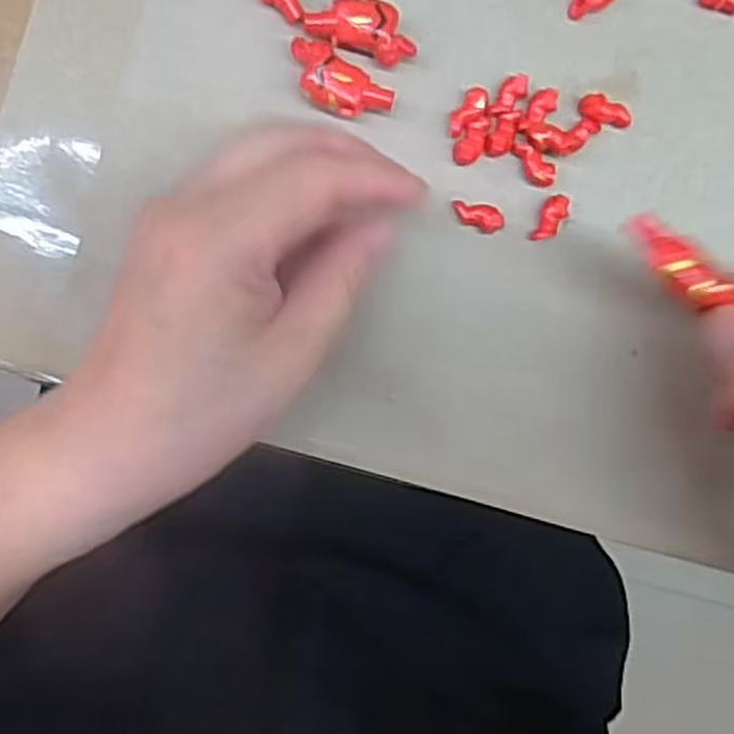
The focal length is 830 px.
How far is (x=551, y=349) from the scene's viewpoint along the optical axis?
302 millimetres

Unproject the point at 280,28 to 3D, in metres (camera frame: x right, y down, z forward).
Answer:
(-0.030, -0.117, 0.276)

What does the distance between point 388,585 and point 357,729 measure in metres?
0.108

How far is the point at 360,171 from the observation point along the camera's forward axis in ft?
0.737

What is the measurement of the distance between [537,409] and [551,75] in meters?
0.120

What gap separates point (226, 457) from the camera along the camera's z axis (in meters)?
0.239

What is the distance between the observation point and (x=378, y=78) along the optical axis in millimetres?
283

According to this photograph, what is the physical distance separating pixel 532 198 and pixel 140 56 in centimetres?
14.5

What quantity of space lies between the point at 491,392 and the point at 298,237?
0.379ft

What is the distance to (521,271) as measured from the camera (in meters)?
0.296

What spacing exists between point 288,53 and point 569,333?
140mm

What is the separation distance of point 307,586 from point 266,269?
15.5cm

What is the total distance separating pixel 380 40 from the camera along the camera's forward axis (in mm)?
273

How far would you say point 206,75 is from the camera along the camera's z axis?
27.4 centimetres

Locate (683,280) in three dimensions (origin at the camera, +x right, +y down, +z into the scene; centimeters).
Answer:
(9.2, -2.6, 24.2)

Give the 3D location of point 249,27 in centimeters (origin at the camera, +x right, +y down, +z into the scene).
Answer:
(-4.0, -11.7, 27.5)

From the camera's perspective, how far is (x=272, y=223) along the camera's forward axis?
0.693 feet

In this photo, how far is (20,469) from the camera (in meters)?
0.225
